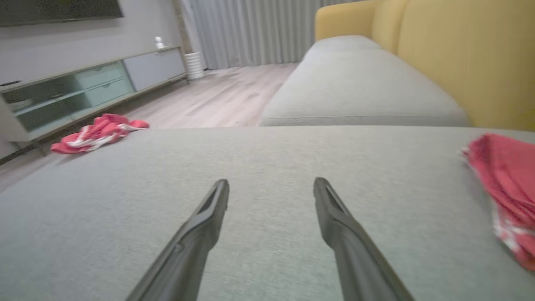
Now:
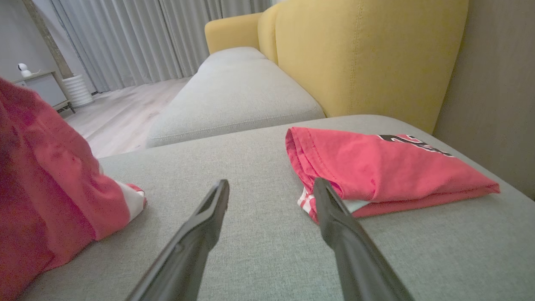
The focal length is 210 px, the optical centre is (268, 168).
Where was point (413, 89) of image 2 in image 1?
out of view
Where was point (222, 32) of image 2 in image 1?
[333, 19]
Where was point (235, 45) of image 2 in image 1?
[344, 33]
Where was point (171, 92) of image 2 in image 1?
[270, 76]
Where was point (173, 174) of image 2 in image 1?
[312, 157]
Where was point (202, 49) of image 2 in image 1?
[307, 36]
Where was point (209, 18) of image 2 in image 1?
[321, 4]
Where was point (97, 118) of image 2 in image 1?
[206, 91]
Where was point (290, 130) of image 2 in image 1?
[486, 138]
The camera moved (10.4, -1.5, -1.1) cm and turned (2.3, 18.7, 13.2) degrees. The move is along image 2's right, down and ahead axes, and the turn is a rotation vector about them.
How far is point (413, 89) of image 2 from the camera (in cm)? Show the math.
Same point in image 1: out of view, so can't triangulate
Depth ≈ 53.1 cm
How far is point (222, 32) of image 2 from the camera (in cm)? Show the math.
Same point in image 1: (333, 19)
Lens distortion: small
With the camera's turn undone = (333, 19) rotated by (-2.3, -18.7, -13.2) degrees = (230, 31)
Parallax in x = 230 − 222 = 8 px, too small to triangulate
Depth ≈ 242.1 cm
